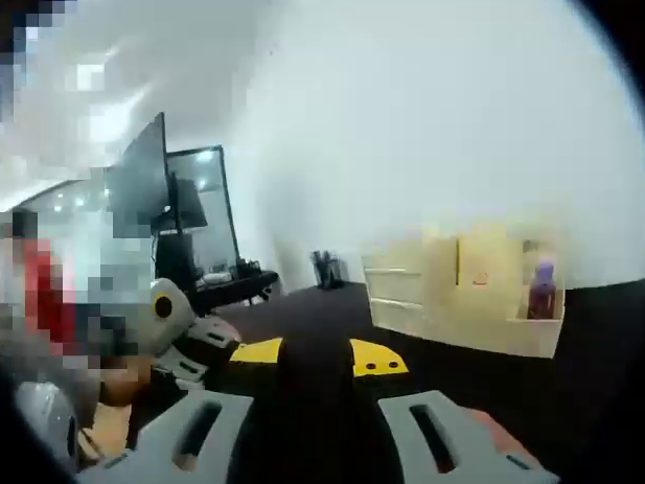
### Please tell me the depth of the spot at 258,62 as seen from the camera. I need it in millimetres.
Estimated at 1100 millimetres.

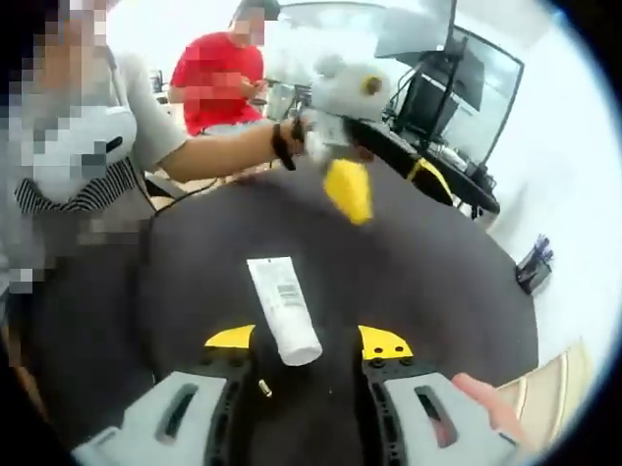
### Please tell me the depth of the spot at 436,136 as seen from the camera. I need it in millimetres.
Estimated at 899 millimetres.

